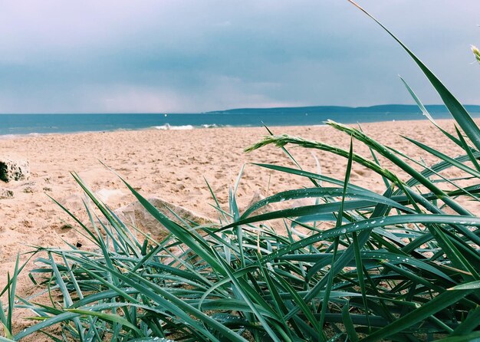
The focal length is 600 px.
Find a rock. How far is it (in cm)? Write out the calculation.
Location: (152, 223)
Edge pixels: (115, 212), (213, 221)
Size in pixels = √((213 − 115)² + (221 − 212)²) = 98 px
True size ≈ 58.0 cm
Depth = focal length × true size ÷ size in pixels = 600 × 58.0 ÷ 98 = 355.1 cm
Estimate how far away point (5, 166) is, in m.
4.435
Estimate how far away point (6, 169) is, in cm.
443.7
